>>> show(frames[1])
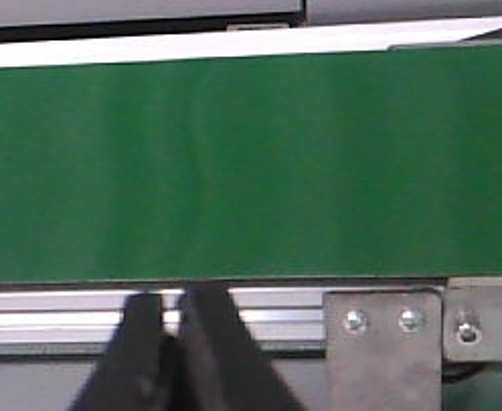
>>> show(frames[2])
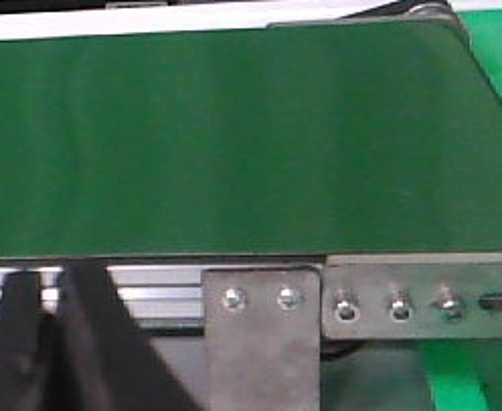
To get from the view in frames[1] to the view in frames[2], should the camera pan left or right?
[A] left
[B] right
B
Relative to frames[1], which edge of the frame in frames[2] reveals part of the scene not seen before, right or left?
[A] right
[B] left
A
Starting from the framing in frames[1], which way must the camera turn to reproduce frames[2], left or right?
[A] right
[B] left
A
